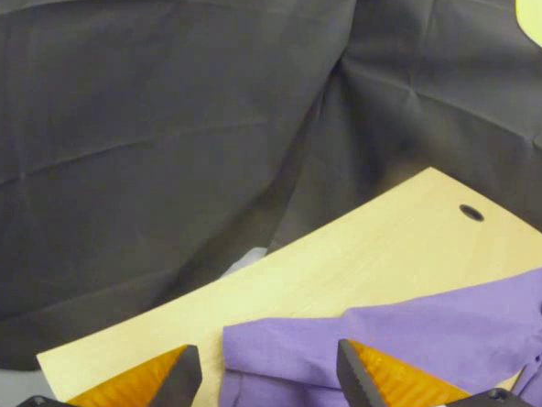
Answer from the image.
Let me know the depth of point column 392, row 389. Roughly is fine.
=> 87 mm
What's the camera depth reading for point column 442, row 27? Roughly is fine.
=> 590 mm
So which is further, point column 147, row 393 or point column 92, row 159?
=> point column 92, row 159
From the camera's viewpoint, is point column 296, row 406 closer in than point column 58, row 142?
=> yep
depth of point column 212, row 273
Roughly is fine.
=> 994 mm
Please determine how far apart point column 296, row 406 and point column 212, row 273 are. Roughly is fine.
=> 885 mm
